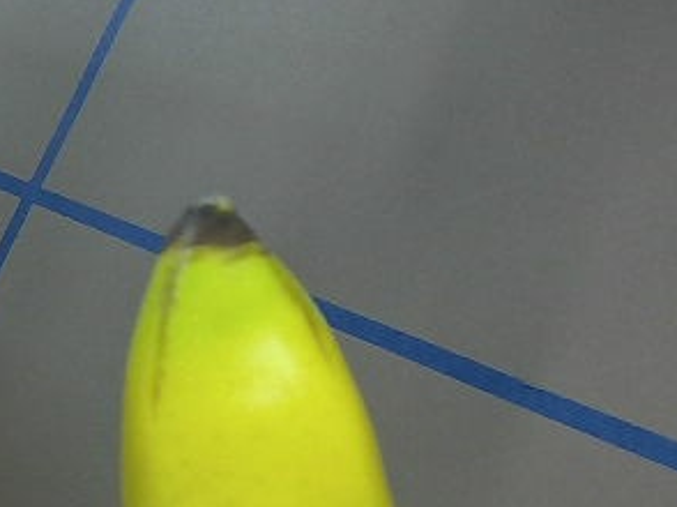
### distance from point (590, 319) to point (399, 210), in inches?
About 3.9in.

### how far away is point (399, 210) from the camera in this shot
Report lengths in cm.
About 49.1cm.

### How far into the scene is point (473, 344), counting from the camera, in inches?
About 17.9in.

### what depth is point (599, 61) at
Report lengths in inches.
About 18.7in.

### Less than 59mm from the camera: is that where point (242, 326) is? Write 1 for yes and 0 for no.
0

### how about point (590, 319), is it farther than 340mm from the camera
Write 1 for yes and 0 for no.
1

